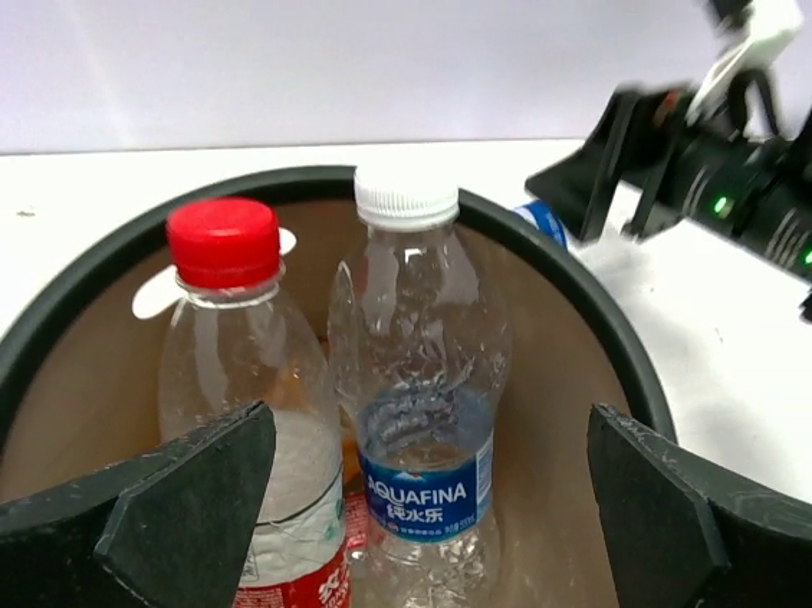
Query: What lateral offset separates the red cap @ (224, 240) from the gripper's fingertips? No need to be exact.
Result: Probably 58 millimetres to the left.
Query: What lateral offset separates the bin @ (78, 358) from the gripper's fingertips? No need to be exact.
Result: Probably 107 millimetres to the left.
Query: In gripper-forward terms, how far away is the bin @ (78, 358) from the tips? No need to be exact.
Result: 23 millimetres forward.
